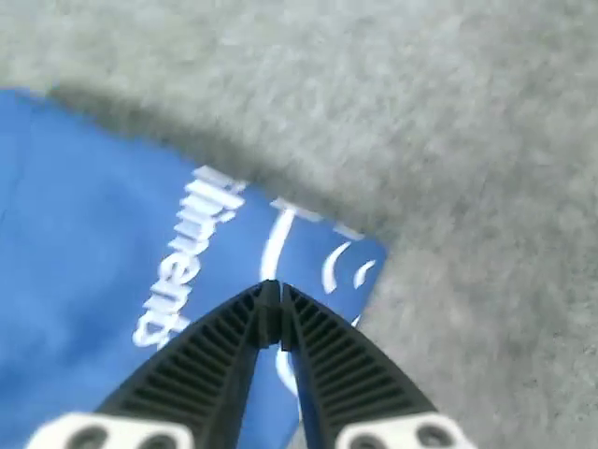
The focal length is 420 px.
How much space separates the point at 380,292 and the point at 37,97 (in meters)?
0.166

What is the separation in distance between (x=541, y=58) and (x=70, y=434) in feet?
0.639

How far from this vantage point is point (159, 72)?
0.171 meters

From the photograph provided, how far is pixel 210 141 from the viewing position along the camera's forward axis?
6.94 inches

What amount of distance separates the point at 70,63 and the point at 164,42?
39mm

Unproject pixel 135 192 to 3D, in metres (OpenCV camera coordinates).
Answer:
(-0.069, -0.013, 0.170)

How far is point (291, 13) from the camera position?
0.549 feet

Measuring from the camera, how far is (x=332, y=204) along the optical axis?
0.588 feet

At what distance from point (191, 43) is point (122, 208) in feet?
0.234

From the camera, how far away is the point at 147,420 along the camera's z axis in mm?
76

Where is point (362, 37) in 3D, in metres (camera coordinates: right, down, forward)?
(0.022, -0.074, 0.167)

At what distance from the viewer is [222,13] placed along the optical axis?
0.548ft

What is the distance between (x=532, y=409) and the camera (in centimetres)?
20.1

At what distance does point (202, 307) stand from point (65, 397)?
0.237 feet

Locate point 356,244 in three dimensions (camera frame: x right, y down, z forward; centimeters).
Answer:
(2.1, 0.8, 17.7)

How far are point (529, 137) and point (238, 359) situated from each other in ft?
0.486

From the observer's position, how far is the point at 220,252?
0.176 m

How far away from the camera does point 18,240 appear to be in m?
0.171
